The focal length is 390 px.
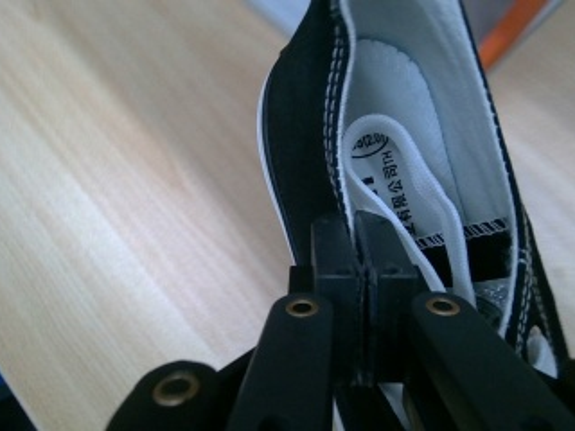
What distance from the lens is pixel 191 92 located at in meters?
0.214

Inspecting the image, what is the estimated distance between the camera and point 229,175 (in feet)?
0.653

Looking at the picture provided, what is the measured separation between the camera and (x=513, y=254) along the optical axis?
0.326 feet

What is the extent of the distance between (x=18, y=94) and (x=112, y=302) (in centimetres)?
13.4

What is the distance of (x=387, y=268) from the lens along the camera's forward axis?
0.253 feet

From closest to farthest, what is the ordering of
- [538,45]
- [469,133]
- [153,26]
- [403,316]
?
1. [403,316]
2. [469,133]
3. [538,45]
4. [153,26]

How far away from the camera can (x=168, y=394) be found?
0.181 feet

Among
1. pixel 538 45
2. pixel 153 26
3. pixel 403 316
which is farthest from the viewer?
pixel 153 26

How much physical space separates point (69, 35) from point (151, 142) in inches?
3.56

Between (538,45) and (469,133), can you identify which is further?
(538,45)

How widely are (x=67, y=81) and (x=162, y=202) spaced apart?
9.5 cm

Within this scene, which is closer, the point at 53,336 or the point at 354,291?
the point at 354,291

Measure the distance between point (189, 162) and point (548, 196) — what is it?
175 millimetres

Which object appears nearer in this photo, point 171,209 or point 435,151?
point 435,151

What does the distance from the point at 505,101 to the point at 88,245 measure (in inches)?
8.67

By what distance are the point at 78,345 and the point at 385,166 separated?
165mm

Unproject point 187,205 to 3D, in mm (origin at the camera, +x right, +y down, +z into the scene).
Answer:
(-49, -5, 198)

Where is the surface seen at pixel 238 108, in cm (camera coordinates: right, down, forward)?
(-2.5, -5.6, 20.7)

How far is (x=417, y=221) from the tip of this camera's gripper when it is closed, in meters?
0.028

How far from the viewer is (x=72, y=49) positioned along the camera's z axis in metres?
0.232

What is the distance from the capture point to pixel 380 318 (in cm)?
7.6

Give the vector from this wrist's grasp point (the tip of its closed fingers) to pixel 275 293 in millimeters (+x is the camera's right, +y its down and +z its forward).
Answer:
(-23, 30, 70)

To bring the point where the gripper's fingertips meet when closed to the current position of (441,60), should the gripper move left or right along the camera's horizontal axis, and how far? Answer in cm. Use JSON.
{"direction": "right", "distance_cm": 2.5}

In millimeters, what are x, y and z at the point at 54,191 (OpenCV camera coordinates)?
(-120, -13, 212)

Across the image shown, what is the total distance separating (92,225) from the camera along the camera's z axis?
0.670 feet

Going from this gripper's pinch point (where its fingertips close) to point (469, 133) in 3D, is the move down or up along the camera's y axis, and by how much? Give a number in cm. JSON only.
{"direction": "up", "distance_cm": 2.9}

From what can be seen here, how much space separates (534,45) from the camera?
191 mm
